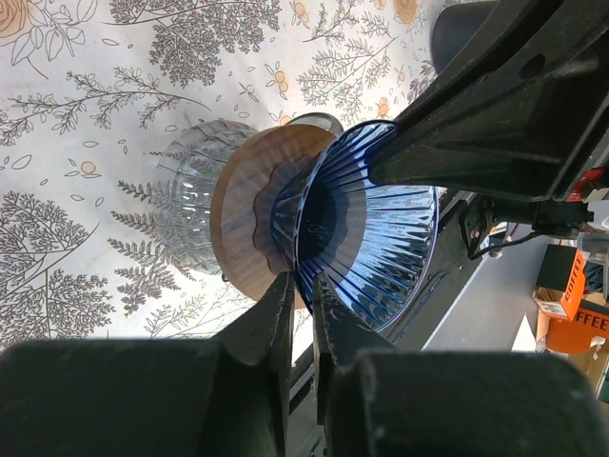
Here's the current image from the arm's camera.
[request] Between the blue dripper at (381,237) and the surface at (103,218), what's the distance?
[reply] 0.172 meters.
